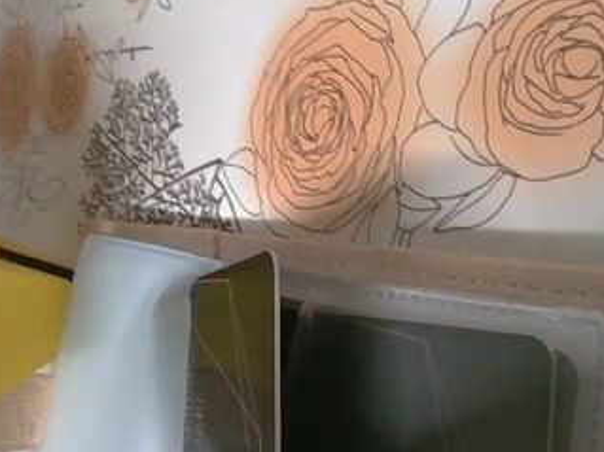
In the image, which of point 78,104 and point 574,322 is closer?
point 574,322

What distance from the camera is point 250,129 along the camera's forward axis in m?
0.141

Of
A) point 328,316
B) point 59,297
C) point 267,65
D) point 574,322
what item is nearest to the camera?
point 574,322

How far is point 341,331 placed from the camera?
0.364 ft

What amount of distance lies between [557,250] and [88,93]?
13.9 centimetres

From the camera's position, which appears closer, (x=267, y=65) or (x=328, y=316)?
(x=328, y=316)

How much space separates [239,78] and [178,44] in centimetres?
2.5

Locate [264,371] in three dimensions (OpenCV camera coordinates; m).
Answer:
(-0.005, 0.021, 0.104)

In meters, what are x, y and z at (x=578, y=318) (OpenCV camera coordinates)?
(0.032, 0.011, 0.087)

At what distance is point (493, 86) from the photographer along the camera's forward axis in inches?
4.04

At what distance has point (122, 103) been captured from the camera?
0.588ft

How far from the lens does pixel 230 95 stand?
5.77 inches

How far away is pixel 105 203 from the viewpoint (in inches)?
7.18

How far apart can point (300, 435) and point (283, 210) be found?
4.0 centimetres

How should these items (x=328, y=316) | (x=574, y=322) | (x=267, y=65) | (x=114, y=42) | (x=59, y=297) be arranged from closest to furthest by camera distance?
(x=574, y=322)
(x=328, y=316)
(x=267, y=65)
(x=59, y=297)
(x=114, y=42)

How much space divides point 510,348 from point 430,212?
2.6cm

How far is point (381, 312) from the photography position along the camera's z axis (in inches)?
4.21

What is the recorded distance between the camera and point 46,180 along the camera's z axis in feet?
0.690

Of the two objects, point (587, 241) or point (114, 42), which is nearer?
point (587, 241)

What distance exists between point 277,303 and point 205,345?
0.023 meters

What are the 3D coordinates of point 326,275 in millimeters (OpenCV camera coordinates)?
(4, 8, 118)

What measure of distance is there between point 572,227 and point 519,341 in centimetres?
1.5

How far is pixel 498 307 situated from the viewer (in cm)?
9.4
